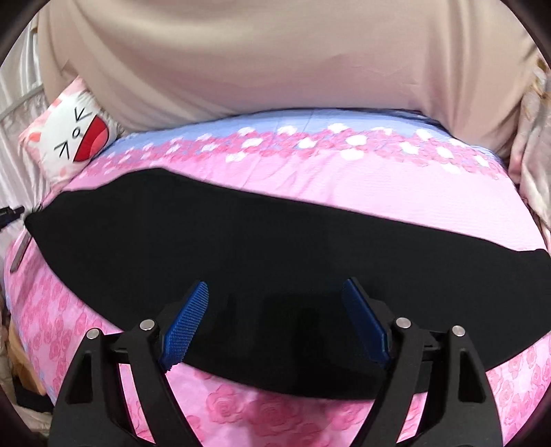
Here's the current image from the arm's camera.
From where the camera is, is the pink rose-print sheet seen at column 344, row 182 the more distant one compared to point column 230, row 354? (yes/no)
Yes.
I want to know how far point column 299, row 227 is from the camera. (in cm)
Approximately 19.7 centimetres.
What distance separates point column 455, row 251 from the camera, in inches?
Approximately 5.9 inches.
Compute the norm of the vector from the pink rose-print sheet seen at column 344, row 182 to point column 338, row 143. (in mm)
Approximately 112 millimetres.
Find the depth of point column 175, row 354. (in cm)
Approximately 6.6 centimetres.
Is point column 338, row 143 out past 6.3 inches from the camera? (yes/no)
Yes.
